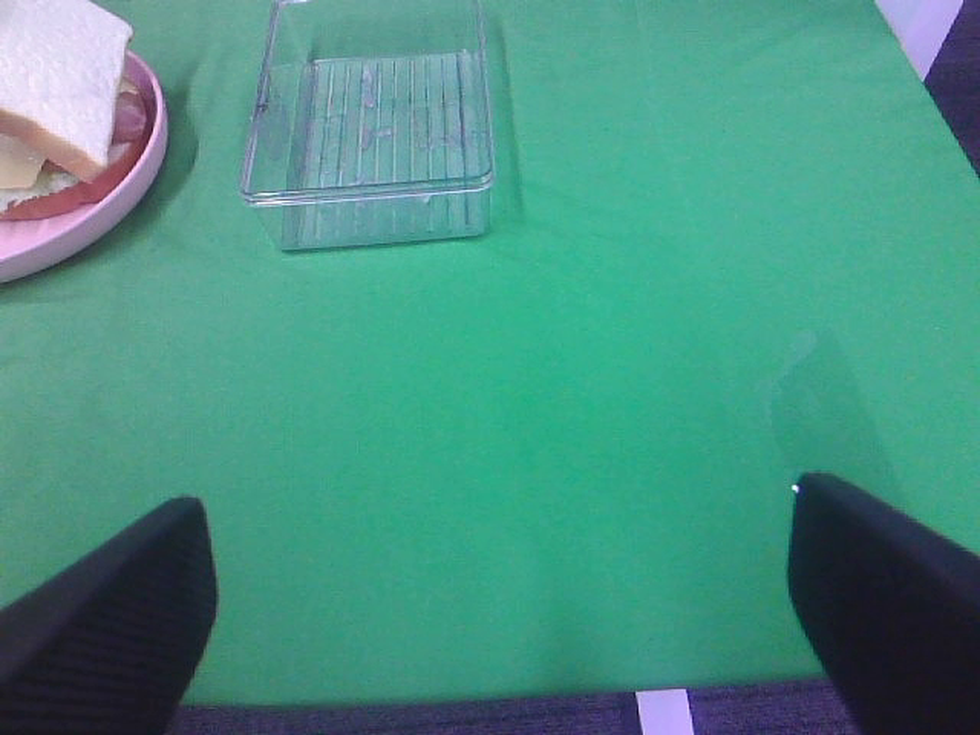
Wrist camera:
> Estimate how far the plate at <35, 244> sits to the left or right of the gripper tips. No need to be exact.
0.23 m to the left
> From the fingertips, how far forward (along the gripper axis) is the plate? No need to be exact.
approximately 0.30 m
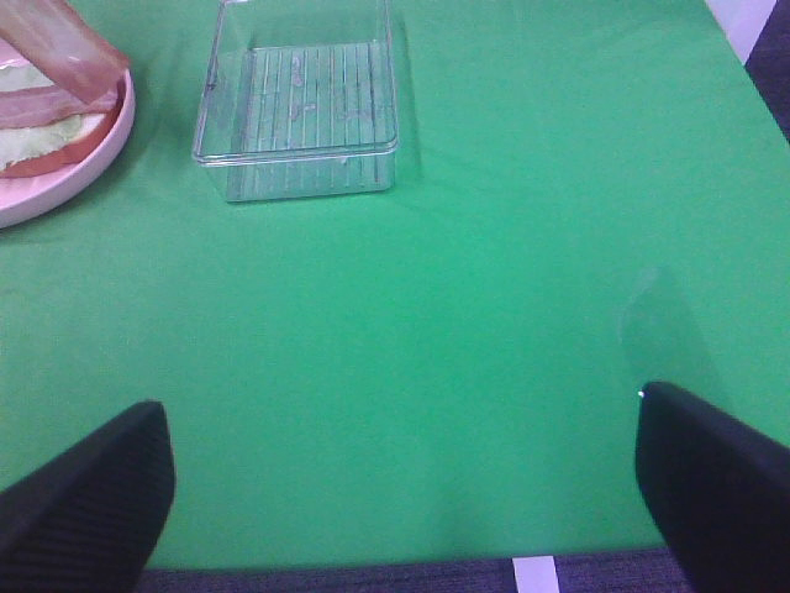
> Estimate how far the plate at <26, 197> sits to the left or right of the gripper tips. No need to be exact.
0.23 m to the left
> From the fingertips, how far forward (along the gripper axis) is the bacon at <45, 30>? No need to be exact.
approximately 0.32 m
